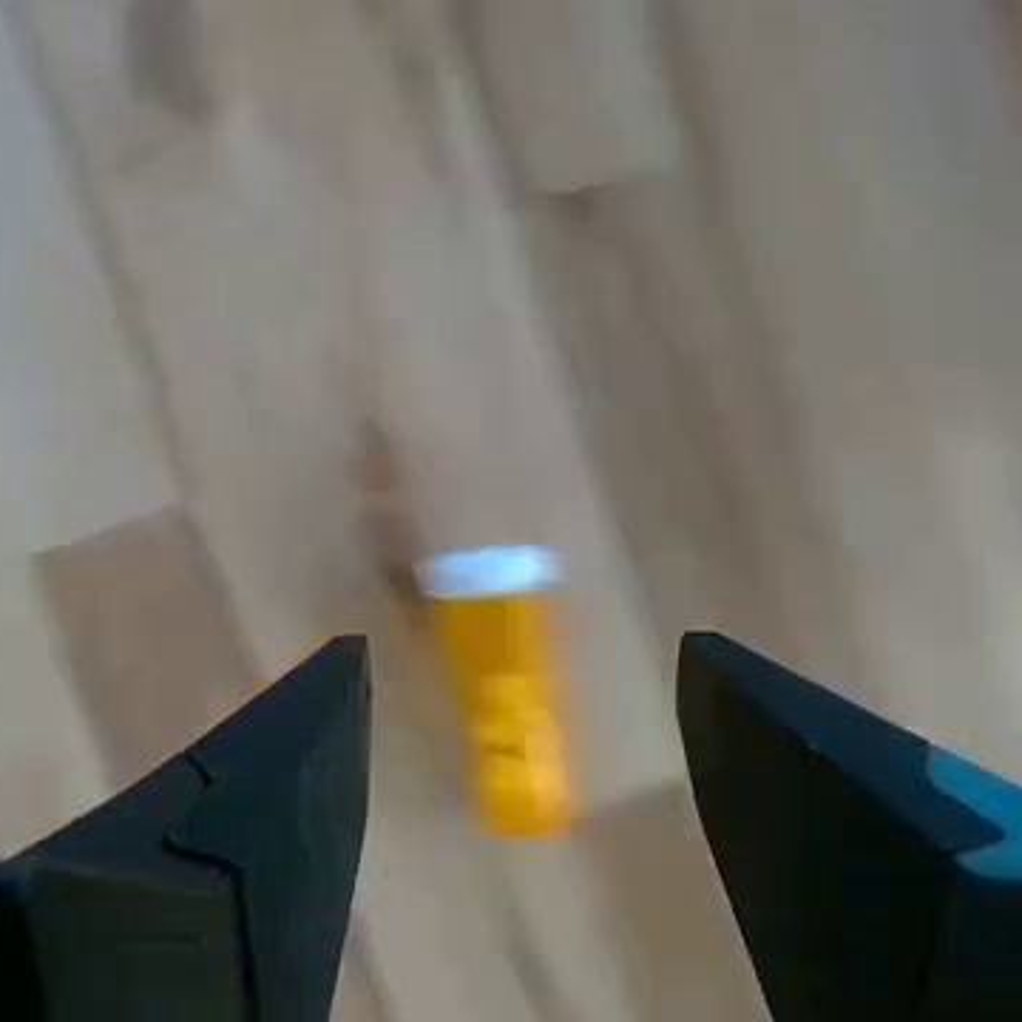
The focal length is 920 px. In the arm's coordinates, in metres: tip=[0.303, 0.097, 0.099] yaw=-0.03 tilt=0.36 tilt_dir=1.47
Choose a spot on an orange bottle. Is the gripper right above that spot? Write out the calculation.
Orange bottle: at (501, 685)
Where the gripper would land: (490, 596)
Offset right in the picture ≈ 0.004 m
Offset up in the picture ≈ -0.021 m
Picture right, in the arm's axes = (cos(yaw), sin(yaw)) = (cos(-0.03), sin(-0.03)) = (1.000, -0.030)
Picture up, in the arm's axes = (-sin(yaw), cos(yaw)) = (0.030, 1.000)
Move = offset right · picture right + offset up · picture up = 0.004 · (1.000, -0.030) + (-0.021) · (0.030, 1.000) = (0.003, -0.021) m
Target = tip + move = (0.303, 0.097) + (0.003, -0.021) = (0.306, 0.076) m
Length of the move = √(0.003² + (-0.021)²) = 0.021 m
Lined up (within 0.02 m)? 0.021 ≥ 0.02, so no
